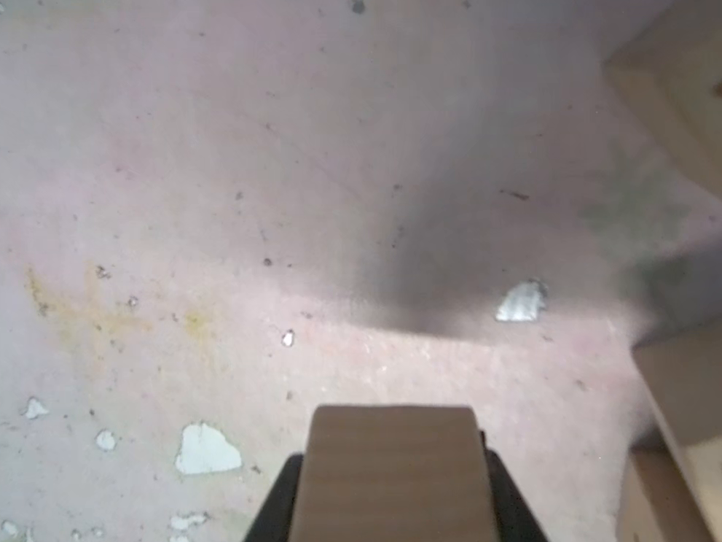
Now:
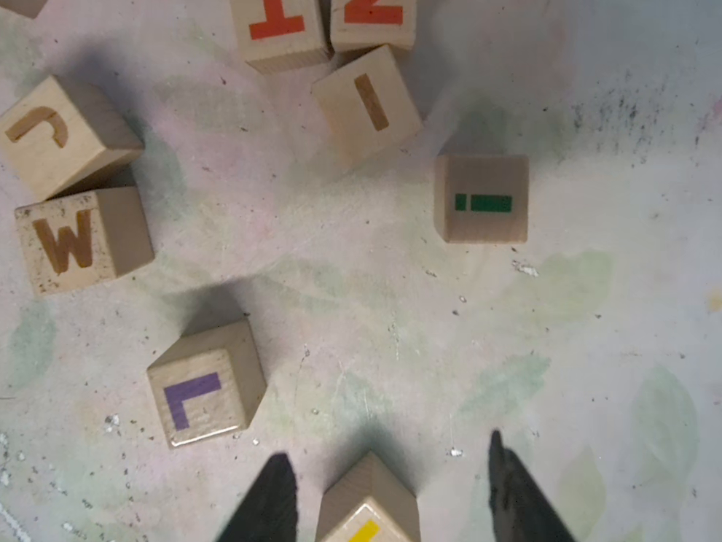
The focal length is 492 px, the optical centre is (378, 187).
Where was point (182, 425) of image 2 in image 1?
out of view
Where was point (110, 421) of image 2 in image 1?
out of view
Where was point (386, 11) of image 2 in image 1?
out of view
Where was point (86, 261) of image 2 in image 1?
out of view
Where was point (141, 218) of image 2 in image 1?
out of view
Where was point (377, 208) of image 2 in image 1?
out of view
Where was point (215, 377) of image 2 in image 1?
out of view
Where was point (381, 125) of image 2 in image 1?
out of view
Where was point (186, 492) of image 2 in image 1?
out of view
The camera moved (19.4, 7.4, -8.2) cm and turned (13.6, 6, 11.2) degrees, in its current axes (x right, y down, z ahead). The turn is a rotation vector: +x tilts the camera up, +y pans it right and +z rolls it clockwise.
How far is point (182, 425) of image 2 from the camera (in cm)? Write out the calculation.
Same point in image 1: out of view, so can't triangulate
Depth by eye ≈ 17.6 cm
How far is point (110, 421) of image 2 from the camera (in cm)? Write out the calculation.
Same point in image 1: out of view, so can't triangulate
Depth by eye ≈ 20.6 cm
